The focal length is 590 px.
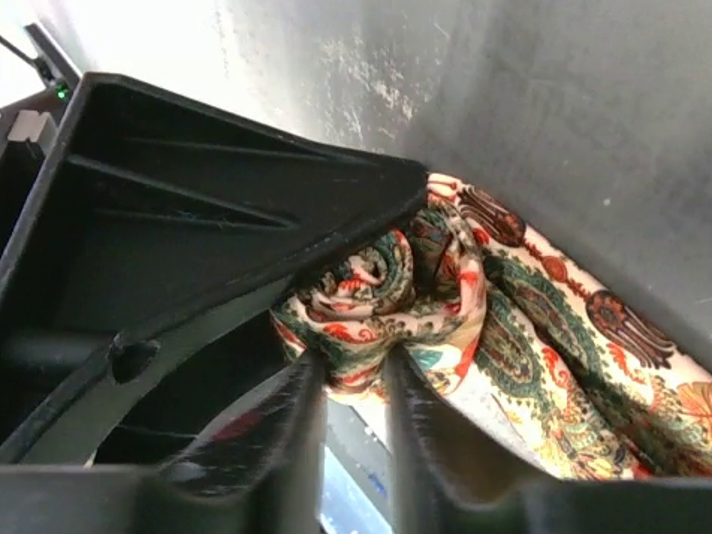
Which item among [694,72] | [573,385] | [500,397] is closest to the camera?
[694,72]

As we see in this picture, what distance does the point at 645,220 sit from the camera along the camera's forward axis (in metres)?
0.100

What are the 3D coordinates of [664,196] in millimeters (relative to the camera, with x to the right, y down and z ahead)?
(51, -12, 94)

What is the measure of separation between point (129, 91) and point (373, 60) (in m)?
0.057

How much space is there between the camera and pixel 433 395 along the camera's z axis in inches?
4.24

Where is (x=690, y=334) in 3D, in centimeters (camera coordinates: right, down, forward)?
(6.1, 1.2, 10.5)

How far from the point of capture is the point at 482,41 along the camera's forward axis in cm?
10.9

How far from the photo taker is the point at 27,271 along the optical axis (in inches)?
4.40

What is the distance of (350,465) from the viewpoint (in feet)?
1.374

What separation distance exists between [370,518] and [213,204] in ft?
1.350

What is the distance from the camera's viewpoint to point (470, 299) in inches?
5.31

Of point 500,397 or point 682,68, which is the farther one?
point 500,397

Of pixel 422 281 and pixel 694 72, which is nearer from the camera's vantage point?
pixel 694 72

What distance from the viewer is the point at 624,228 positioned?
0.105 meters

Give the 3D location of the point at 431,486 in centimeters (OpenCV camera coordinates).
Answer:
(0.8, 2.5, 6.4)

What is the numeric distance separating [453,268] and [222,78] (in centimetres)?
14.0

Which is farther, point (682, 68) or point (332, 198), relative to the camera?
point (332, 198)

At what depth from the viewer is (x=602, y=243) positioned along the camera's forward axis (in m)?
0.111

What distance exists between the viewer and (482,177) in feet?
0.431

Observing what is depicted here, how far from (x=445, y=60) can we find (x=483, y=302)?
5.5cm

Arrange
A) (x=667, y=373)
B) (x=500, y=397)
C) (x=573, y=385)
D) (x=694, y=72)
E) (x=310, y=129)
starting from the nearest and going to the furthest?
(x=694, y=72) → (x=667, y=373) → (x=573, y=385) → (x=500, y=397) → (x=310, y=129)
